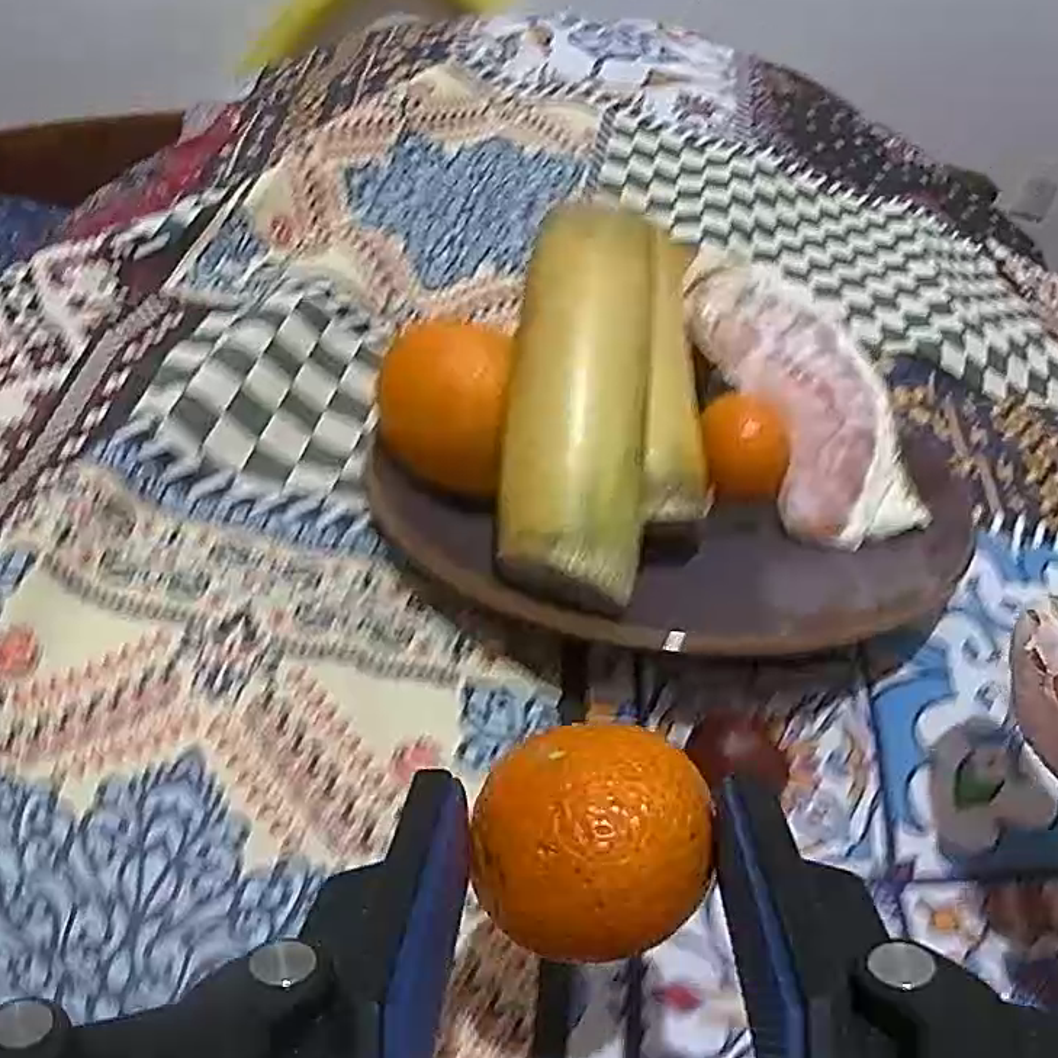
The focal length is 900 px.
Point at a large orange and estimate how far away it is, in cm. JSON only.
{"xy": [591, 823], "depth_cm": 11.4}
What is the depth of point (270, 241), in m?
0.36
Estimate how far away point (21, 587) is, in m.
0.19
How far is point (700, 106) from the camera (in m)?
0.52
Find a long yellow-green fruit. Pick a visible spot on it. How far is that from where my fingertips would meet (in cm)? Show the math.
Where the fingertips would meet: at (595, 803), depth ≈ 13.1 cm
Long yellow-green fruit: at (582, 344), depth ≈ 22.5 cm
Forward = object depth - fingertip depth = 22.5 - 13.1 = 9.4 cm
Right of the fingertips ≈ -0.4 cm
Down from the fingertips ≈ -9.3 cm
Straight-line distance = √(forward² + right² + down²) = √(9.4² + (-0.4)² + (-9.3)²) = 13.2 cm
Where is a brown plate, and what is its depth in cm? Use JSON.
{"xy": [752, 594], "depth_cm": 25.0}
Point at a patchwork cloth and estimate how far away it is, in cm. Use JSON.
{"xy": [51, 659], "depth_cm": 19.0}
